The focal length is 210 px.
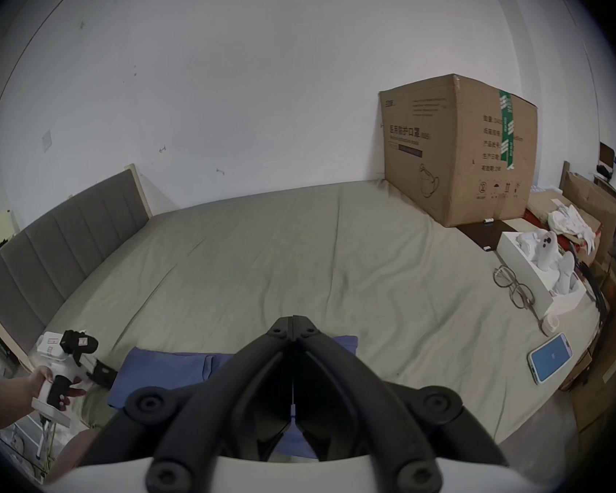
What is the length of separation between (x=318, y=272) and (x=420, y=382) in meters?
0.335

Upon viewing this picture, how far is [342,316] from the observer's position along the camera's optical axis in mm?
389

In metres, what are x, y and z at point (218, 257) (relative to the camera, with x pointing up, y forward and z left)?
(-0.036, 0.609, 0.281)

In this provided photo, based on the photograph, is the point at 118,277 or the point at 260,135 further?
the point at 260,135

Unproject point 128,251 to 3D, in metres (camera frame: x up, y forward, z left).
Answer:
(-0.039, 0.722, 0.831)

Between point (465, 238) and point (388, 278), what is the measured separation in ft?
1.135

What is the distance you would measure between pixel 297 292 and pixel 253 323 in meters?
0.119

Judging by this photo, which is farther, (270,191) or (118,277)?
(270,191)

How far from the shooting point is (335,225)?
2.300ft

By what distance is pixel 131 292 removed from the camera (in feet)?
1.569

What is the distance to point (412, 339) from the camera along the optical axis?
322 mm

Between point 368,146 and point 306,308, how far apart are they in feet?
3.192

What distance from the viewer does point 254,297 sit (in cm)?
45.1

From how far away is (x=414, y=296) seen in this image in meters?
0.404

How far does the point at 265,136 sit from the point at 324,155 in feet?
1.088

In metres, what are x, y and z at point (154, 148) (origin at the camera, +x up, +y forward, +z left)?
(0.577, 0.910, 0.907)

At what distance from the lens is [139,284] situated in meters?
0.513

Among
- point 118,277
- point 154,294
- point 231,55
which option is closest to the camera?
point 154,294

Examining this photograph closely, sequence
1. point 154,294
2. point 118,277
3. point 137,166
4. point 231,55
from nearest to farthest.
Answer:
point 154,294
point 118,277
point 231,55
point 137,166

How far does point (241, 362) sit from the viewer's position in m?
0.070

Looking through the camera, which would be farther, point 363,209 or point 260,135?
point 260,135

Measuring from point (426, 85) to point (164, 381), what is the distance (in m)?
1.075

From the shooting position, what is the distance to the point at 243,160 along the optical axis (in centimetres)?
102.2
